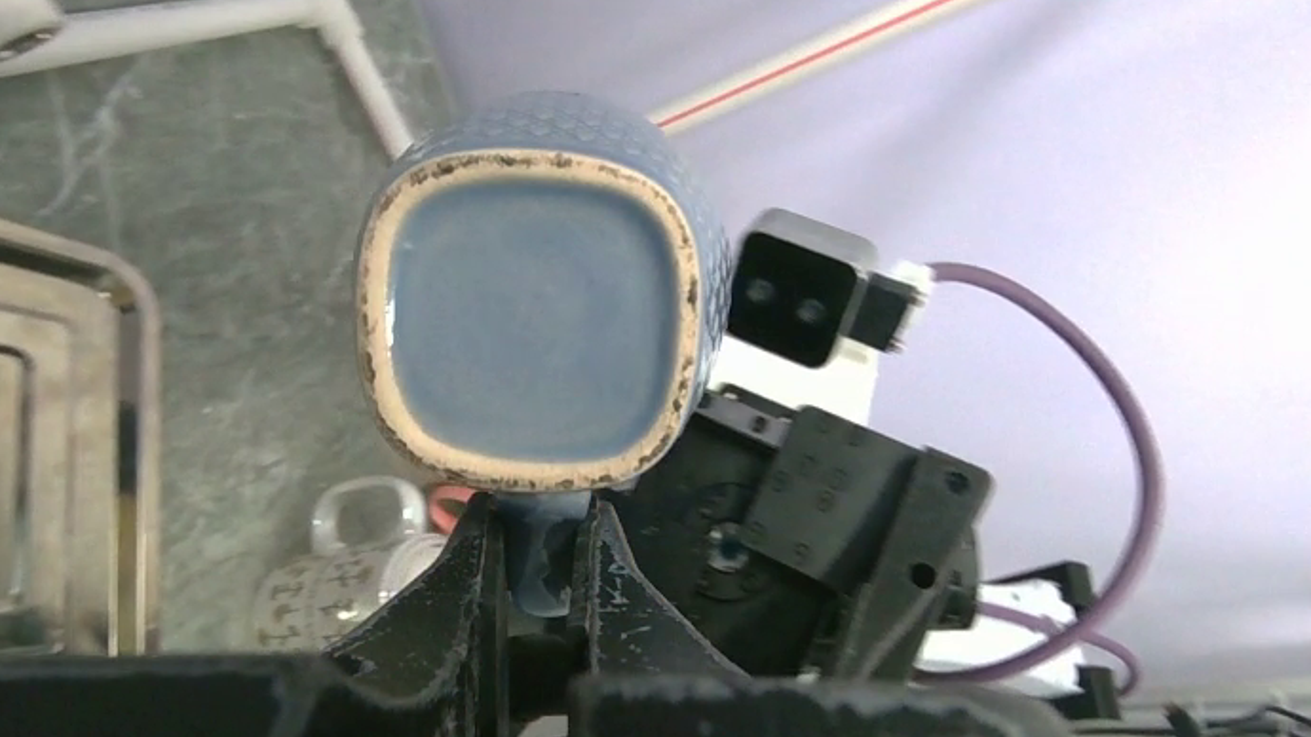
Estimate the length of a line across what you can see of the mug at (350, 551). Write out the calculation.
Physical size ≈ 13.4 cm
Endpoints: (255, 631), (421, 492)
Size in the image = √((421 - 255)² + (631 - 492)²) = 217 px
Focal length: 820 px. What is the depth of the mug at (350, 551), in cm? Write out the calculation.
Distance from the camera = focal length × physical size / size in the image = 820 × 13.4 / 217 = 50.6 cm
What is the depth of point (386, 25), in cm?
73.7
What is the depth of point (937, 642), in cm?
41.7
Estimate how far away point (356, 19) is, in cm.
65.6
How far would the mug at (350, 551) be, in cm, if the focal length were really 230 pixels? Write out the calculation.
Distance from the camera = focal length × physical size / size in the image = 230 × 13.4 / 217 = 14.2 cm
